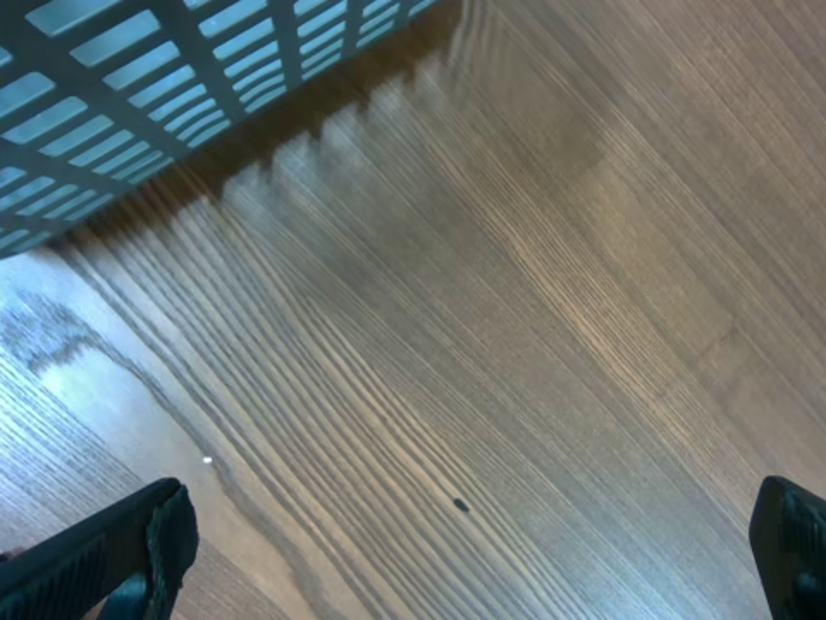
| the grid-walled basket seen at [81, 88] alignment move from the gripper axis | 12.7 cm left, 5.8 cm up |
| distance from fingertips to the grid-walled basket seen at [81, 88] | 18.6 cm |
